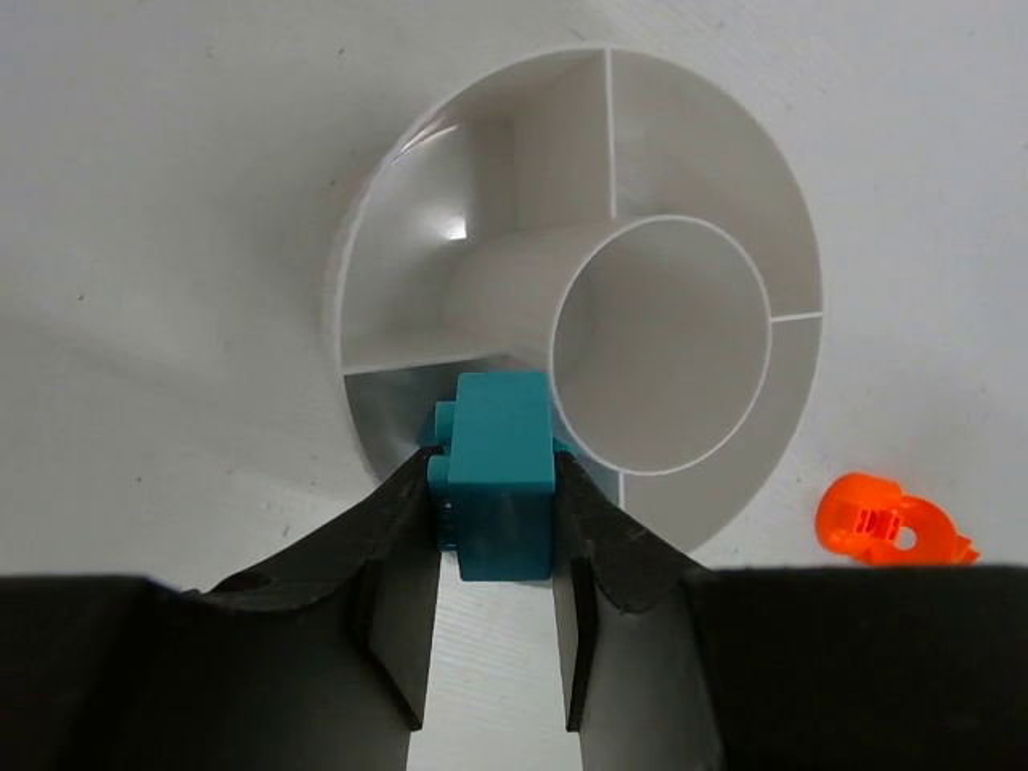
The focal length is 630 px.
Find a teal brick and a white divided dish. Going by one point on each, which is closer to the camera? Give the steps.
Teal brick: at (500, 456), depth: about 12.3 cm
White divided dish: at (705, 145), depth: about 18.2 cm
Comparison: 12.3 < 18.2
Closer to the camera: teal brick
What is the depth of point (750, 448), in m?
0.206
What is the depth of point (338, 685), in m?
0.064
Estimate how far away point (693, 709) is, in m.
0.036
